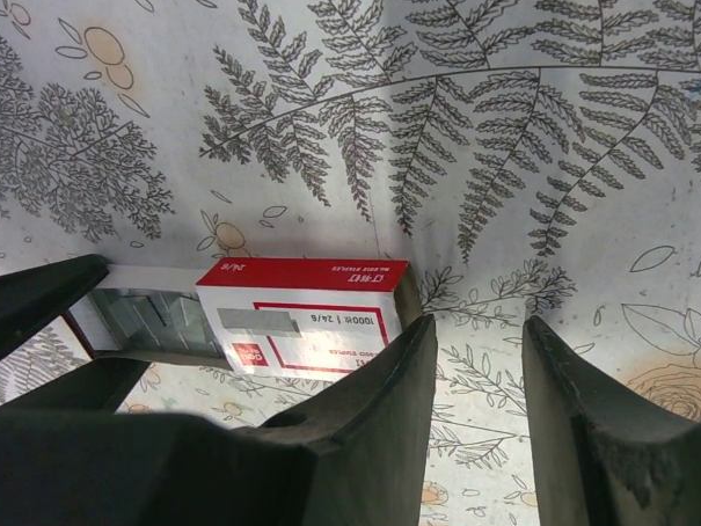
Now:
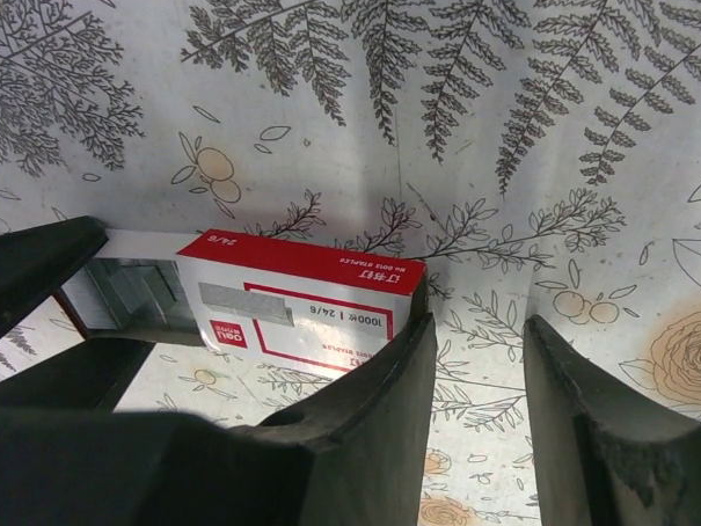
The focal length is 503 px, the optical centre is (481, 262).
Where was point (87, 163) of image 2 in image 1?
[133, 234]
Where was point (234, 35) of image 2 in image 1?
[238, 136]
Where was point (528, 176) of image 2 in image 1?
[486, 248]
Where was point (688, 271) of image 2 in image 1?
[640, 332]
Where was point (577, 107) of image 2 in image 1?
[520, 191]
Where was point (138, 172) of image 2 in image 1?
[171, 240]
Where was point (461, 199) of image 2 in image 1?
[431, 267]
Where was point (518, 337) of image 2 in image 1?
[494, 385]
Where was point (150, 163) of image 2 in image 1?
[180, 234]
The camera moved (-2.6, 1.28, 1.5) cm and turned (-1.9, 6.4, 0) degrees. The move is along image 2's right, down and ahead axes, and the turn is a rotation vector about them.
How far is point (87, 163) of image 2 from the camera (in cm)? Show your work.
In image 1: (133, 234)
Lens distortion: small
Without the rotation = (133, 234) rotated by (1.9, -6.4, 0) degrees = (41, 214)
Parallax in y = 214 - 163 = 51 px
Pixels from centre = 214 - 262 = -48 px
Depth = (focal length × move down - pixels from centre × move ahead) / parallax = (503 × 1.28 - (-48) × 1.5) / 51 = (643.84 - (-72)) / 51 = 715.84 / 51 = 14.0 cm
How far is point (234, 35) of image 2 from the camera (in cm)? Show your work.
In image 1: (238, 136)
Lens distortion: small
Without the rotation = (238, 136) rotated by (1.9, -6.4, 0) degrees = (162, 109)
Parallax in y = 109 - 35 = 74 px
Pixels from centre = 109 - 262 = -153 px
Depth = (focal length × move down - pixels from centre × move ahead) / parallax = (503 × 1.28 - (-153) × 1.5) / 74 = (643.84 - (-229.5)) / 74 = 873.34 / 74 = 11.8 cm
